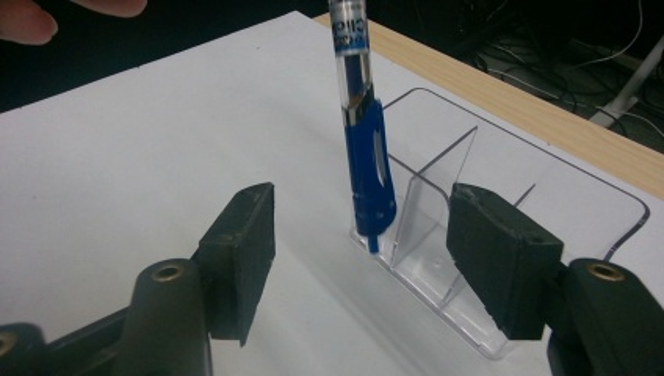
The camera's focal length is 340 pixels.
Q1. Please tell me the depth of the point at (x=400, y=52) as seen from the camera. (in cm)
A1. 47.5 centimeters

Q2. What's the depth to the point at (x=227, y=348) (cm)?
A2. 20.7 centimeters

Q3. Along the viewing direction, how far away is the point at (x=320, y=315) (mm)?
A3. 219 millimeters

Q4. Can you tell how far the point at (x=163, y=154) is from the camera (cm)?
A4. 31.7 centimeters

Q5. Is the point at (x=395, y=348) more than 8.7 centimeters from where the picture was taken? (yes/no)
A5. Yes

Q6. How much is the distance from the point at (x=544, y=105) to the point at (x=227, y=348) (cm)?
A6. 41.6 centimeters

